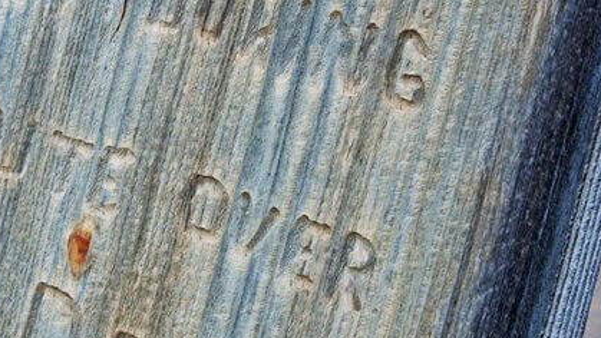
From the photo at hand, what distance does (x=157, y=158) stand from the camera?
1002 mm

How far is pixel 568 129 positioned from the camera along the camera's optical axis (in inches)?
38.1

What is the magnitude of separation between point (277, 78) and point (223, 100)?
0.04m

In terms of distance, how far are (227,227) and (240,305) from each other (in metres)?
0.06

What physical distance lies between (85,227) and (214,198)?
0.10 meters

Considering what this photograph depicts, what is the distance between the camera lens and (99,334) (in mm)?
1021

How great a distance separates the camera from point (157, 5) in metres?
0.99

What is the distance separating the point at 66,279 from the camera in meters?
1.03

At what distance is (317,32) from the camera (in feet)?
3.16

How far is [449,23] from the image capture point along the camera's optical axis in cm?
95

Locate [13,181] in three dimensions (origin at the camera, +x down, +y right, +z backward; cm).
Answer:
(1, -22, -104)

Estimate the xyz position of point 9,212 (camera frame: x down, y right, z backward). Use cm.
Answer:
(3, -22, -104)

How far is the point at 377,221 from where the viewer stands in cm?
97

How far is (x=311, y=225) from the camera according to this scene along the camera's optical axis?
0.98 metres

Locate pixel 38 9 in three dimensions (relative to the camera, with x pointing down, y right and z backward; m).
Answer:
(-0.12, -0.20, -1.01)

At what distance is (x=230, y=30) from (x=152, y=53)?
0.06m

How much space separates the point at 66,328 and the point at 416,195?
28cm

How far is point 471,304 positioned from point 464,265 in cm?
3
